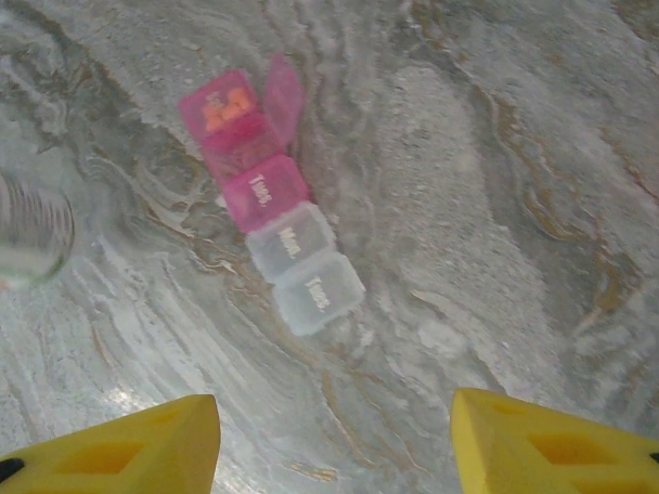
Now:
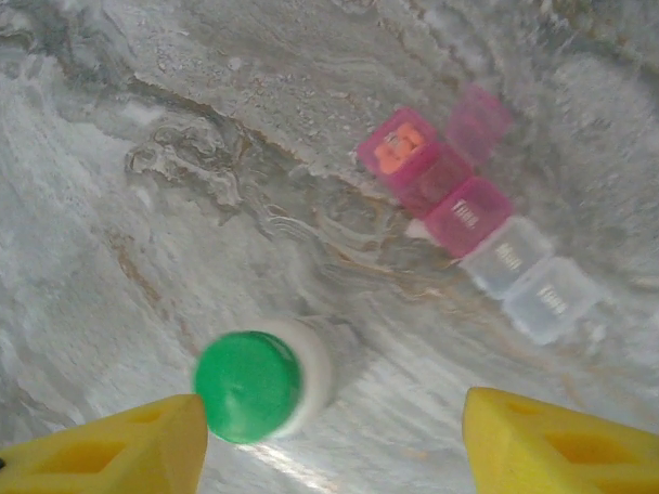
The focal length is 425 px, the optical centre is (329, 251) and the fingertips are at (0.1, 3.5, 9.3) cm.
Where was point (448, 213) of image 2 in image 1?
[245, 186]
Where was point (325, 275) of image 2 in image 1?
[129, 227]
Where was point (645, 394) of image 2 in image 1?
[393, 404]
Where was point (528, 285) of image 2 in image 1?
[301, 274]
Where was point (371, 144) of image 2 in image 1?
[193, 100]
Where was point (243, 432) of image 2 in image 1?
out of view
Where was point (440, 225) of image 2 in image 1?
[235, 197]
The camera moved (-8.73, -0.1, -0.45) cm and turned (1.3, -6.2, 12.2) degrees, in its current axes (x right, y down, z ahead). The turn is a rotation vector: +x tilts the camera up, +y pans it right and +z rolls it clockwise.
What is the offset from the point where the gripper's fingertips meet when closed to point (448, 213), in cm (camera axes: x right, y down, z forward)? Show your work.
Match in image 1: (245, 186)
Lens distortion: small
Without the rotation = (245, 186) rotated by (-1.3, 6.2, -12.2) degrees = (281, 211)
Parallax in x = 281 - 448 = -167 px
Pixels from centre = 281 - 329 = -48 px
Depth = (focal length · move right - pixels from centre · move ahead) / parallax = (425 · (-8.73) - (-48) · (-0.45)) / (-167) = (-3710.25 - 21.6) / (-167) = -3731.85 / (-167) = 22.3 cm
Right of the camera = (x - centre x) · depth / focal length = (448 - 329) · 22.3 / 425 = 6.2 cm
Down from the camera = (y - centre y) · depth / focal length = (213 - 251) · 22.3 / 425 = -2.0 cm
From the fingertips = (right, down, depth) - fingertips = (6.2, -2.0, 22.3) - (0.1, 3.5, 9.3) = (6.1, -5.5, 13.0) cm
Between the fingers? no
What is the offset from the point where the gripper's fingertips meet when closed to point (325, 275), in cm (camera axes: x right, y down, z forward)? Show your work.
Match in image 1: (129, 227)
Lens distortion: small
Without the rotation = (129, 227) rotated by (-1.3, 6.2, -12.2) degrees = (183, 274)
Parallax in x = 183 - 325 = -142 px
Pixels from centre = 183 - 329 = -146 px
Depth = (focal length · move right - pixels from centre · move ahead) / parallax = (425 · (-8.73) - (-146) · (-0.45)) / (-142) = (-3710.25 - 65.7) / (-142) = -3775.95 / (-142) = 26.6 cm
Right of the camera = (x - centre x) · depth / focal length = (325 - 329) · 26.6 / 425 = -0.3 cm
Down from the camera = (y - centre y) · depth / focal length = (275 - 251) · 26.6 / 425 = 1.5 cm
From the fingertips = (right, down, depth) - fingertips = (-0.3, 1.5, 26.6) - (0.1, 3.5, 9.3) = (-0.4, -2.0, 17.3) cm
Between the fingers? no
